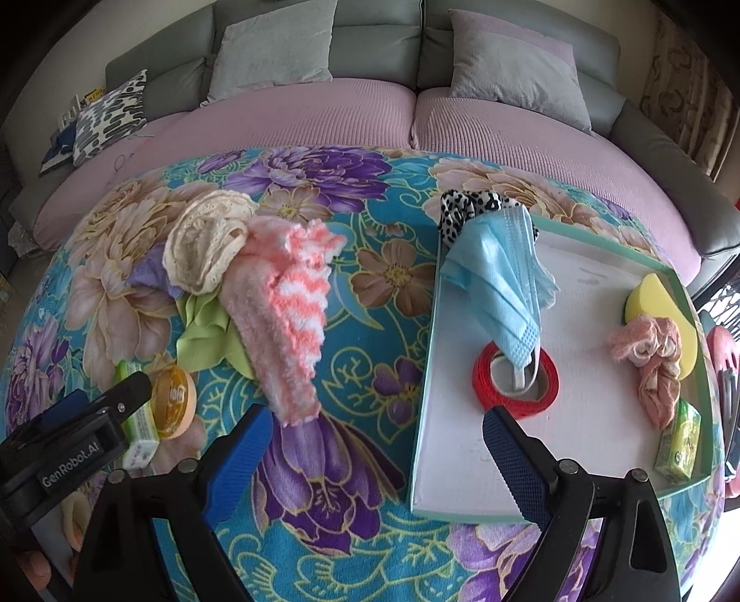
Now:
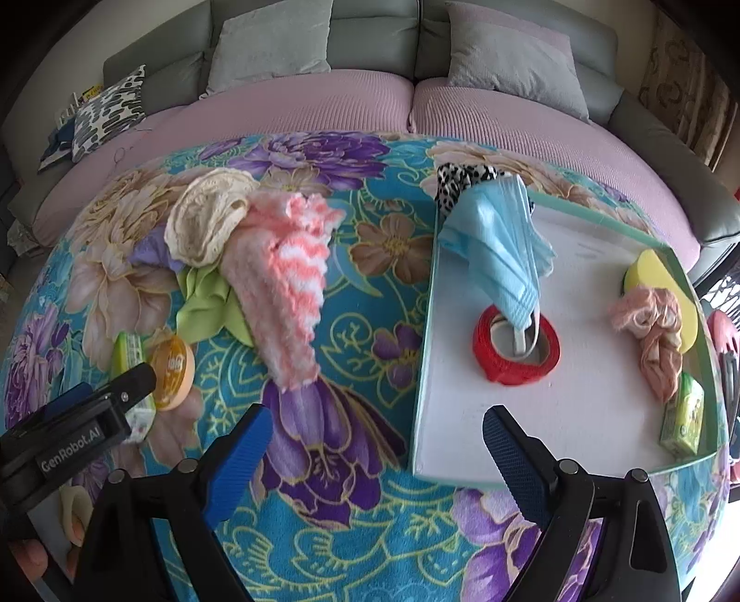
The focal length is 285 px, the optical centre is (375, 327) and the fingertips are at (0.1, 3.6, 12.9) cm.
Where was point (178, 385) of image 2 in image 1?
[181, 416]
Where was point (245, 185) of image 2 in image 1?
[244, 208]
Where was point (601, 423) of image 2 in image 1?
[596, 452]
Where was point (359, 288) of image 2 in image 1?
[359, 320]
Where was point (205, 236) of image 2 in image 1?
[204, 266]
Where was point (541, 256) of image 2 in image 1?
[544, 288]
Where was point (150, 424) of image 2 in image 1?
[153, 453]
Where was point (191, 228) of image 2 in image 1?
[189, 253]
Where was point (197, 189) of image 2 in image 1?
[195, 213]
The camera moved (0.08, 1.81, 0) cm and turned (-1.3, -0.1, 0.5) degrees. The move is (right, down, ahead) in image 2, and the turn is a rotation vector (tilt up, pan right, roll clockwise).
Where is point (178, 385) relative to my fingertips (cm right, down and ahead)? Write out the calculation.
Same point in image 1: (181, 416)
Lens distortion: too large to triangulate
Depth by eye ~ 14.4 cm
Right of the camera ~ -12.2 cm
Down from the camera ~ 3.6 cm
Offset = (right, down, depth) - fingertips = (-12.2, 3.6, 14.4) - (0.1, 3.6, 12.9) = (-12.3, 0.0, 1.5) cm
Between the fingers? no
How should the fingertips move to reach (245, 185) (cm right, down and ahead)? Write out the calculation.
Same point in image 1: (244, 208)
Lens distortion: too large to triangulate
Depth by eye ~ 19.6 cm
Right of the camera ~ -10.7 cm
Down from the camera ~ -11.7 cm
Offset = (right, down, depth) - fingertips = (-10.7, -11.7, 19.6) - (0.1, 3.6, 12.9) = (-10.8, -15.3, 6.7) cm
Between the fingers? no
